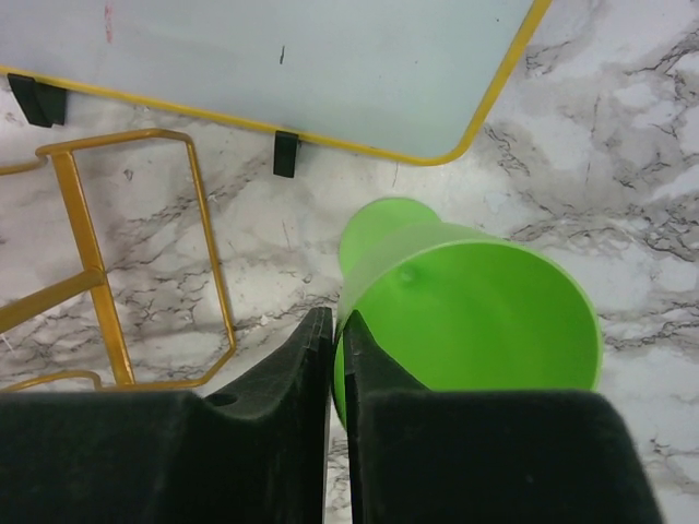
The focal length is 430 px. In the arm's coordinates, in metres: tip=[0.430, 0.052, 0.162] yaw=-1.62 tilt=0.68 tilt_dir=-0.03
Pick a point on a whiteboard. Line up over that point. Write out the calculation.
Whiteboard: pixel (389, 76)
Going straight down, the gripper lands at: (348, 256)
Error right in the picture ≈ 0.023 m
Error up in the picture ≈ 0.096 m
Picture right, in the arm's axes = (cos(yaw), sin(yaw)) = (cos(-1.62), sin(-1.62)) = (-0.049, -0.999)
Picture up, in the arm's axes = (-sin(yaw), cos(yaw)) = (0.999, -0.049)
Move = error right × picture right + error up × picture up = 0.023 × (-0.049, -0.999) + 0.096 × (0.999, -0.049) = (0.095, -0.028) m
New position = tip + move = (0.430, 0.052) + (0.095, -0.028) = (0.525, 0.024) m
Distance to move = √(0.095² + (-0.028)²) = 0.099 m
Lined up before the move (within 0.02 m)? 0.099 ≥ 0.02, so no
